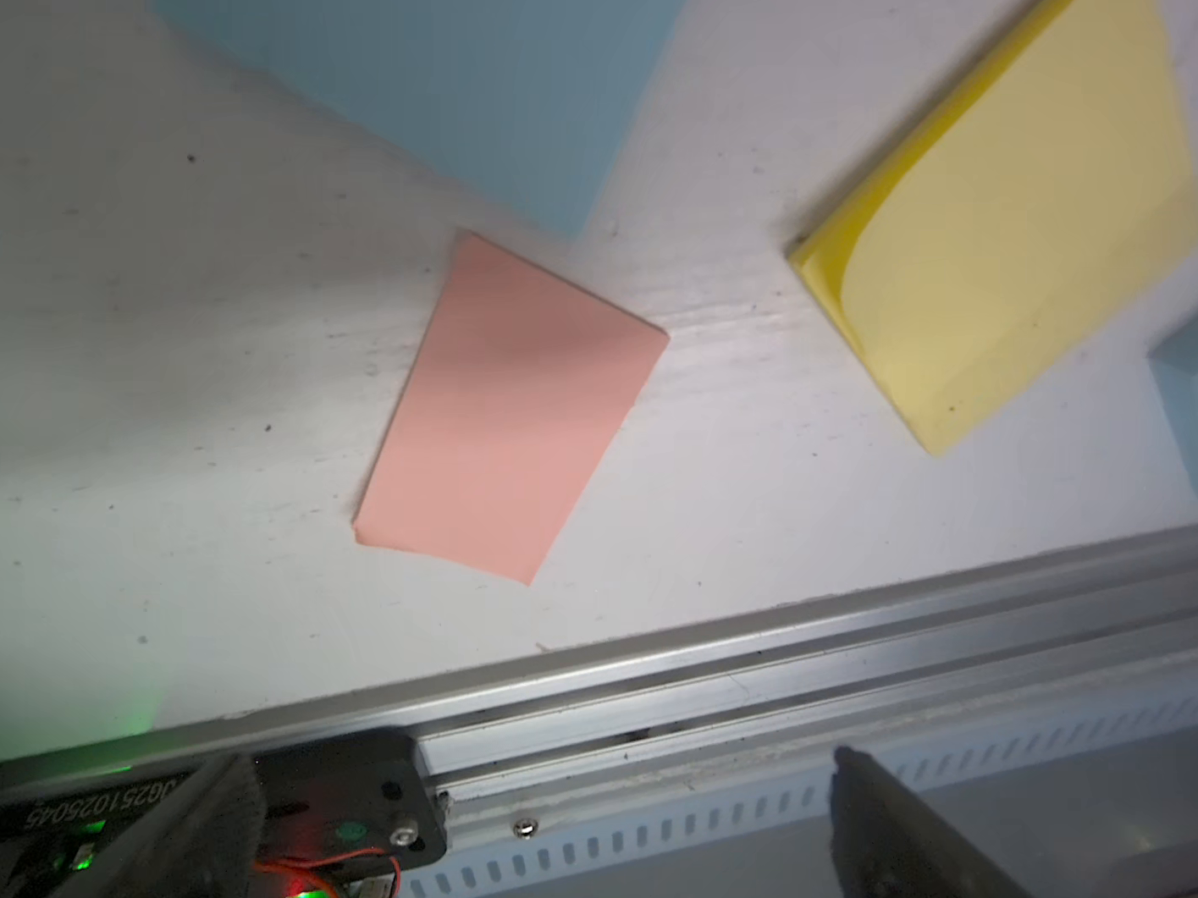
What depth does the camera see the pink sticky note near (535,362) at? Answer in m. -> That's 0.131 m.
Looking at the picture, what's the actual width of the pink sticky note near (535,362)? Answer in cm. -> Around 5.1 cm, I'd say.
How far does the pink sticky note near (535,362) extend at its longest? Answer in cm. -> About 7.6 cm.
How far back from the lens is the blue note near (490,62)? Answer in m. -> It's roughly 0.100 m from the lens.
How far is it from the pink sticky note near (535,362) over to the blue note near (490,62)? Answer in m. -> Approximately 0.055 m.
